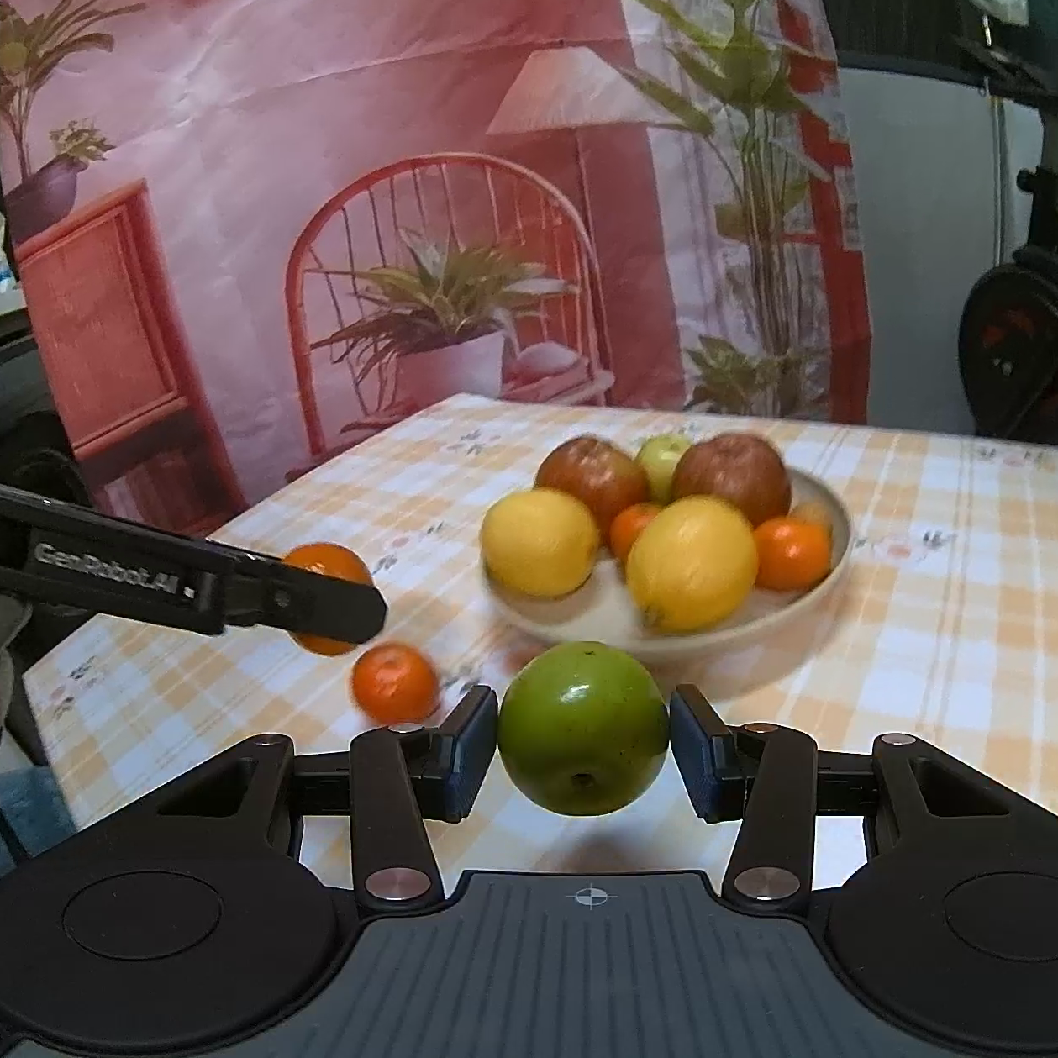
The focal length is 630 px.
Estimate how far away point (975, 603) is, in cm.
26.3
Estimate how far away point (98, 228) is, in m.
0.505
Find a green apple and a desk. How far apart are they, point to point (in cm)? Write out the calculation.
Green apple: pixel (583, 729), depth: about 13.2 cm
Desk: pixel (1034, 603), depth: about 25.0 cm
Offset in the image plane: about 22.2 cm
Depth offset = 25.0 - 13.2 = 11.8 cm
Distance = sqrt(offset in the image plane^2 + depth offset^2) = sqrt(22.2^2 + 11.8^2) = 25.1 cm
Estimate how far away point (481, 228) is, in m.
0.711
